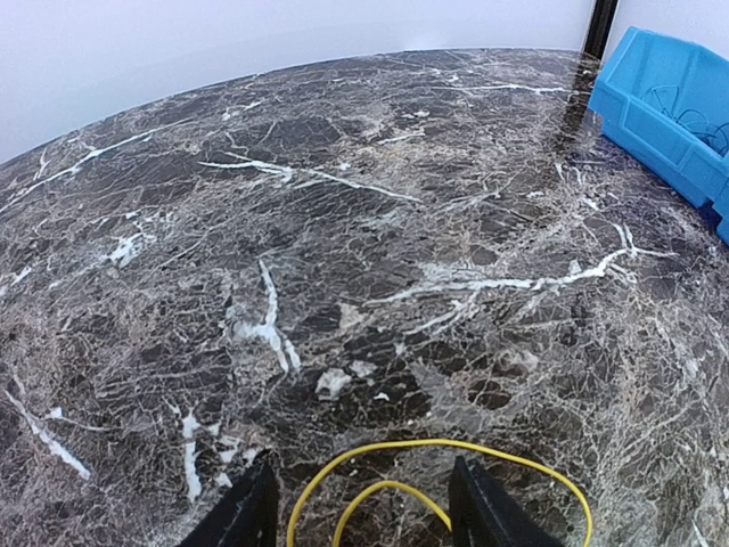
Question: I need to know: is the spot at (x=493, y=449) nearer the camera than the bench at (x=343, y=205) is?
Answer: Yes.

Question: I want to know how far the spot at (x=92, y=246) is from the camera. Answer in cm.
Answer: Approximately 22.3 centimeters.

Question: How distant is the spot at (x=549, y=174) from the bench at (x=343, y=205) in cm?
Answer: Approximately 16.3 centimeters.

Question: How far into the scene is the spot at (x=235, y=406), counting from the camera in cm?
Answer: Approximately 15.9 centimeters.

